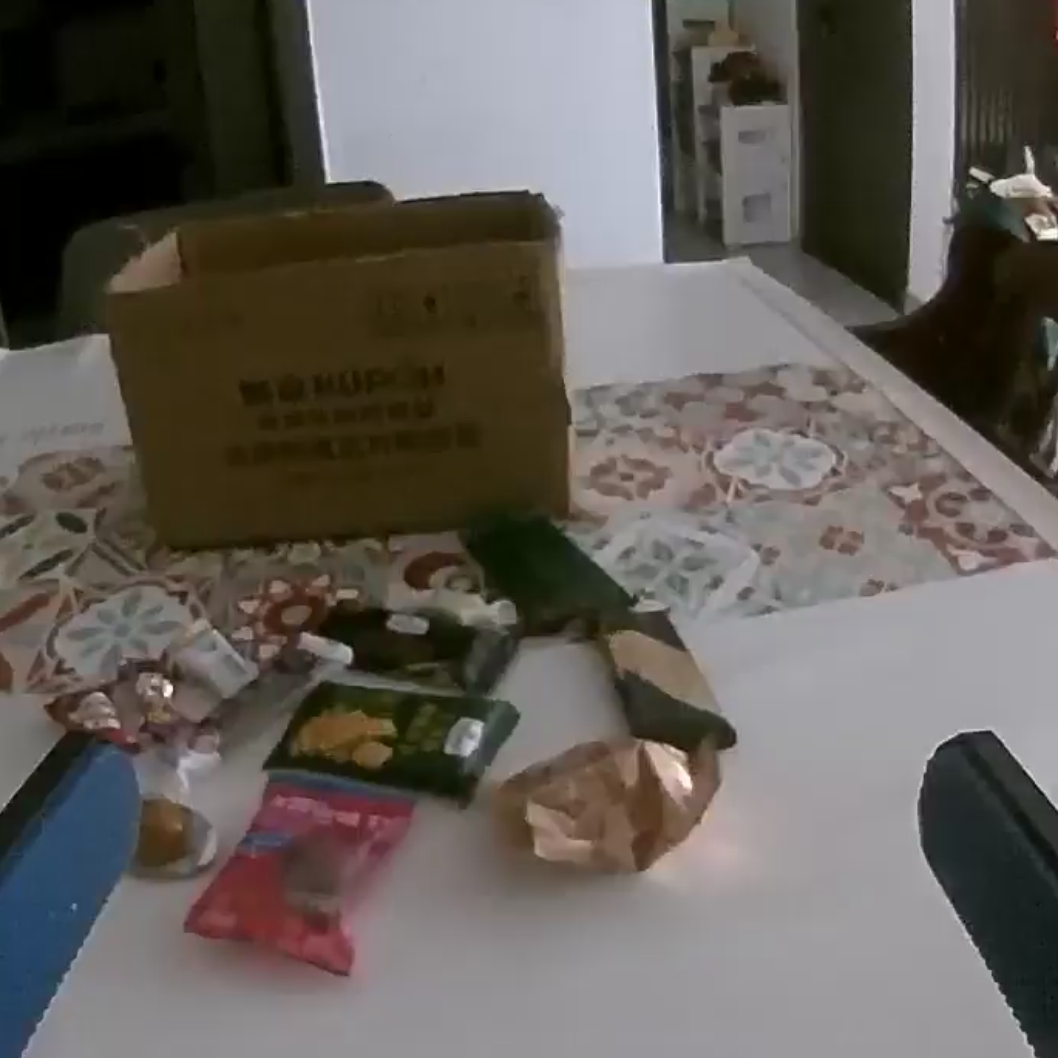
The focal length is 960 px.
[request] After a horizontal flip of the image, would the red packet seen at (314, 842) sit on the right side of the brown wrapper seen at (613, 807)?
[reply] yes
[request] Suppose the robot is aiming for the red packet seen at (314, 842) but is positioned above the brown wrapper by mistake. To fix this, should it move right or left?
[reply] left
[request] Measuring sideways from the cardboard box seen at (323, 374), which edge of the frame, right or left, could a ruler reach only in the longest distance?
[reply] right
